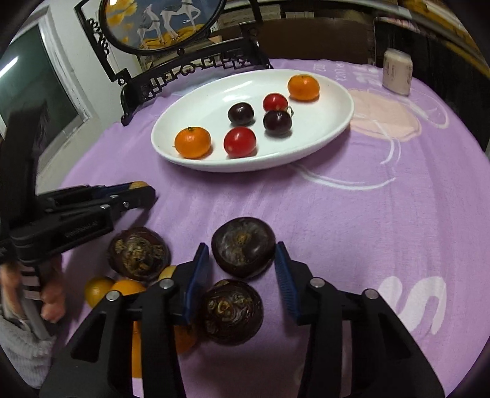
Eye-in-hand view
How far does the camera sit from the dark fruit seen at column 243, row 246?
11.4 cm

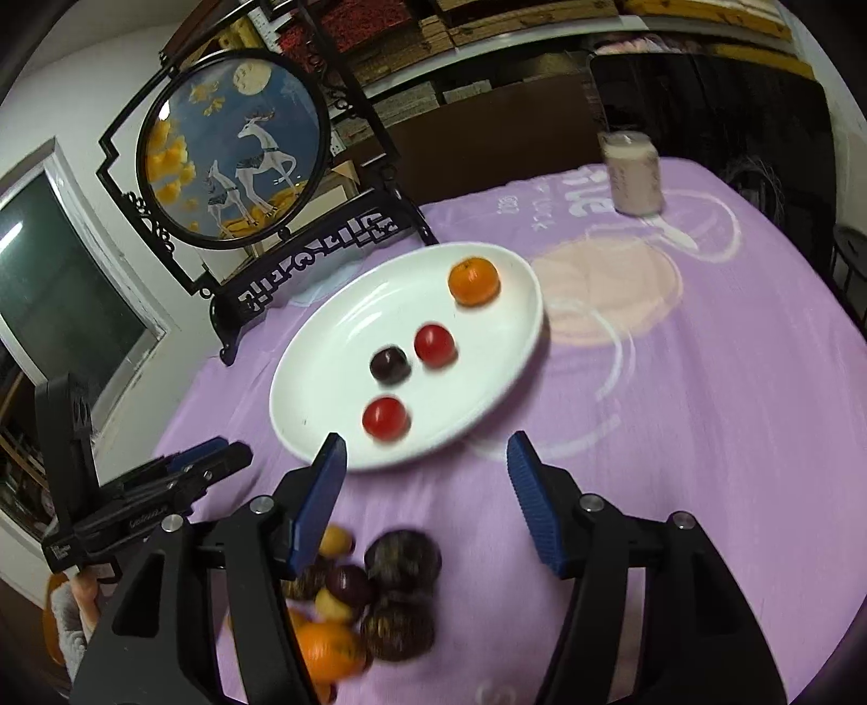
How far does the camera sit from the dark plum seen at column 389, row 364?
26.1 cm

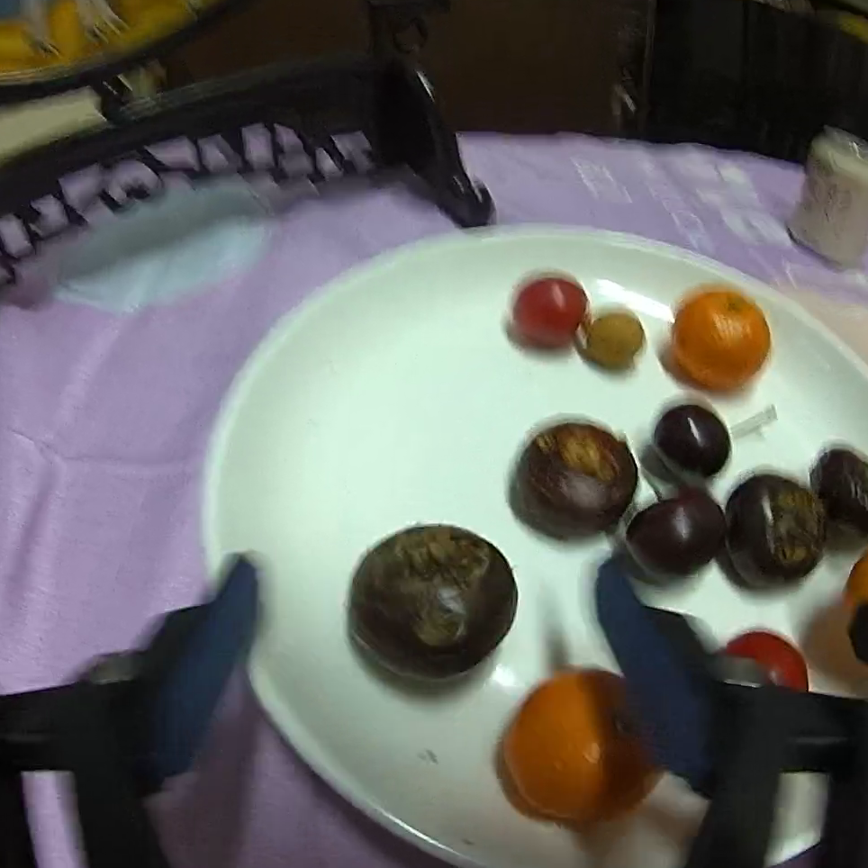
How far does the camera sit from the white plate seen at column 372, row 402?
20.3 cm

